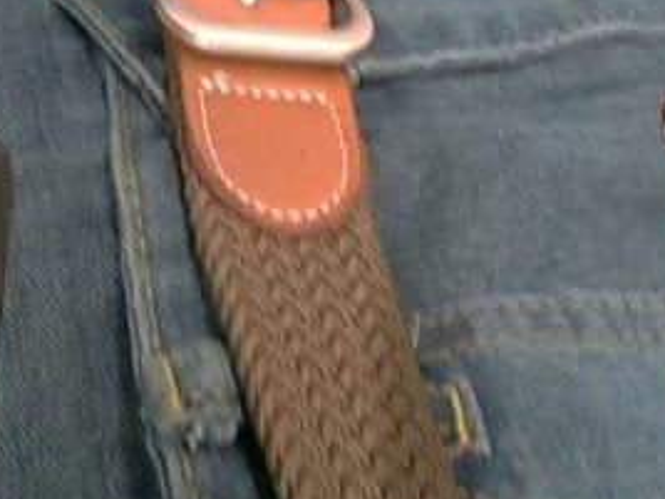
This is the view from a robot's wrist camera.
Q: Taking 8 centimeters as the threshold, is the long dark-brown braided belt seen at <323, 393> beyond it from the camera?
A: yes
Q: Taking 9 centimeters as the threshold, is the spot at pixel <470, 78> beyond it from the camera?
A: yes
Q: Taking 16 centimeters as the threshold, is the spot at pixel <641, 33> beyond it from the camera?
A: yes
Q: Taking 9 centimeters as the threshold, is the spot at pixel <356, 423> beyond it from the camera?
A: yes
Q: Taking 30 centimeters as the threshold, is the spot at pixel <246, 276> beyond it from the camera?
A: no
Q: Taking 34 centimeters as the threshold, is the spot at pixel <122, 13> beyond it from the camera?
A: no
